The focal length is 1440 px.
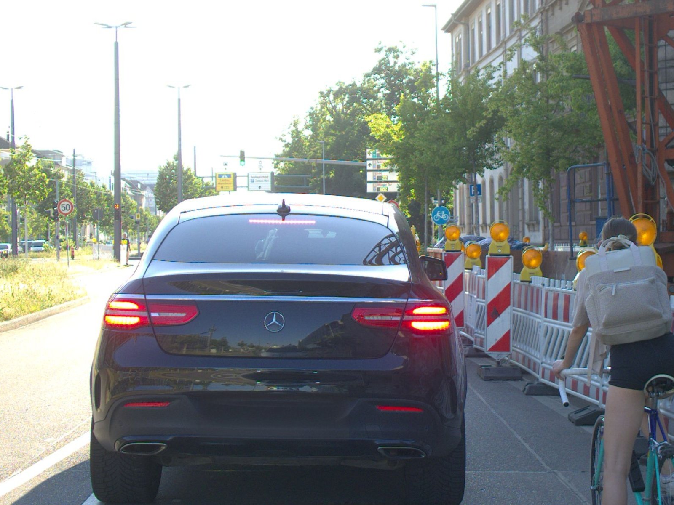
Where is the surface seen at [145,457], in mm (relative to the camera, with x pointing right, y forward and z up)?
(-982, 7423, -1046)

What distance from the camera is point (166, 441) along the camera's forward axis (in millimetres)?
7007

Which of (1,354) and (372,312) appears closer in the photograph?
(372,312)

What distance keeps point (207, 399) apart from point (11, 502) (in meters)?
1.77

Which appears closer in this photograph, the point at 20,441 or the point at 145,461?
the point at 145,461

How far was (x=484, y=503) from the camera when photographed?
8248 mm

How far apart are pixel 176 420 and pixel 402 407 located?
1.10 m

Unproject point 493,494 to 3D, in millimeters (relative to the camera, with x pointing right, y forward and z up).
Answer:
(930, 8583, -1431)

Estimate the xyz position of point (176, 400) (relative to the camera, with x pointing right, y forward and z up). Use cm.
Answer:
(-78, 705, -72)

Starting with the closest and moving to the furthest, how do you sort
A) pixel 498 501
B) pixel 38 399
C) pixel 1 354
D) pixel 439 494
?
pixel 439 494 < pixel 498 501 < pixel 38 399 < pixel 1 354

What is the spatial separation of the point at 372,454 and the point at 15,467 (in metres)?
3.26

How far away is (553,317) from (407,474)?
5993 mm

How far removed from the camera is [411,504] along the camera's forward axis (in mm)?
7757

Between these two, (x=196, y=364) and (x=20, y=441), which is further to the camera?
(x=20, y=441)

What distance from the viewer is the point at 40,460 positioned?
9.51 meters

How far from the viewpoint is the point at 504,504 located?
8.28 m

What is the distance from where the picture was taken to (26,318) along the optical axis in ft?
76.3

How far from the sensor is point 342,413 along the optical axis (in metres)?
6.99

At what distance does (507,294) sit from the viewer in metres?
15.3

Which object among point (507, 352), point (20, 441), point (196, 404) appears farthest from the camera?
point (507, 352)

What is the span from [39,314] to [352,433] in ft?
59.0

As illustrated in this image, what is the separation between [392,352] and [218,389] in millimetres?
865

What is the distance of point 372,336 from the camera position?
7.10 meters
